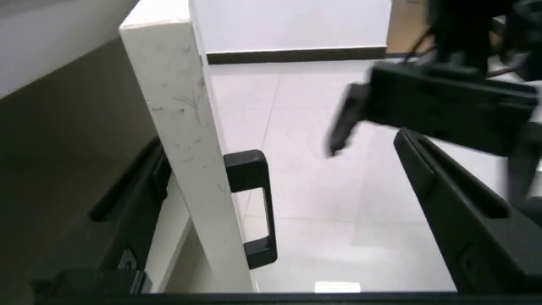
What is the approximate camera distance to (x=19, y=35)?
0.188 meters

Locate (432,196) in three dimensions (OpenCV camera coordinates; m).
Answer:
(0.057, 0.014, 0.097)

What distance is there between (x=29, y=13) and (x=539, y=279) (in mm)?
292

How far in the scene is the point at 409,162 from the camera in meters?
0.112

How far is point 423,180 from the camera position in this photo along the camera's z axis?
9.9 centimetres

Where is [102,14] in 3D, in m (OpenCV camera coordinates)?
(-0.161, -0.136, 0.266)

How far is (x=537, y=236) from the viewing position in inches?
2.72

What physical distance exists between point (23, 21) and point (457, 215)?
0.894 feet

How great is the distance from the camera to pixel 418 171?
0.104 meters

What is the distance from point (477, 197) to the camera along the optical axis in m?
0.083

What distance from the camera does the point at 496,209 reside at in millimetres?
79

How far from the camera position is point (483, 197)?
3.24 inches

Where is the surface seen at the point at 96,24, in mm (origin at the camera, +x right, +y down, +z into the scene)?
(-163, -125, 261)

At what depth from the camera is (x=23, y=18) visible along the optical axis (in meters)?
0.189
